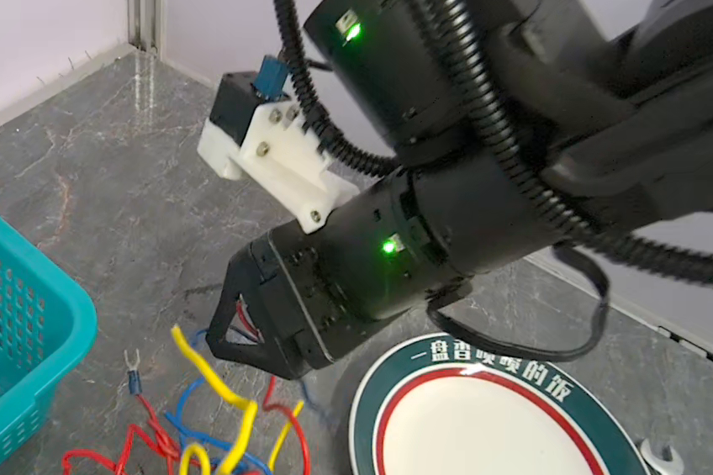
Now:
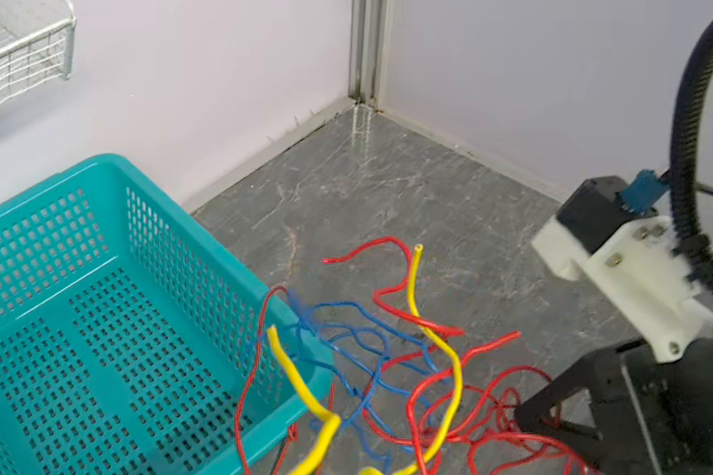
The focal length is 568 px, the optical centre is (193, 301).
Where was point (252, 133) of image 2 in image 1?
[18, 71]
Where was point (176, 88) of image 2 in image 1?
out of view
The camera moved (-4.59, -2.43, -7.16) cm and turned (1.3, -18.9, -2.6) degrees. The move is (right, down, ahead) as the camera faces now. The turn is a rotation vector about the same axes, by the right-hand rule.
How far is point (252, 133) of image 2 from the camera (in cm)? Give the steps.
Match in image 1: (18, 71)
Lens distortion: small, but non-square pixels can throw off triangulation
Depth by eye ≈ 73.5 cm
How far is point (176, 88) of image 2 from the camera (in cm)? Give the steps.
Match in image 1: out of view, so can't triangulate
Depth by eye ≈ 63.1 cm
